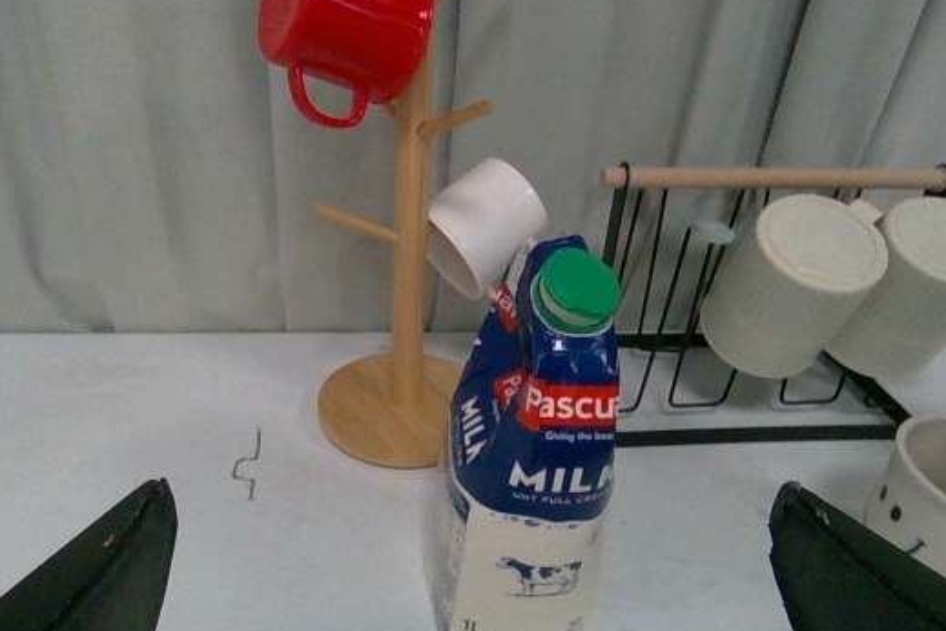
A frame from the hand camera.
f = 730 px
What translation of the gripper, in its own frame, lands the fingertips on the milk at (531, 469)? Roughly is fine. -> Right by 5 centimetres, down by 12 centimetres, forward by 14 centimetres.
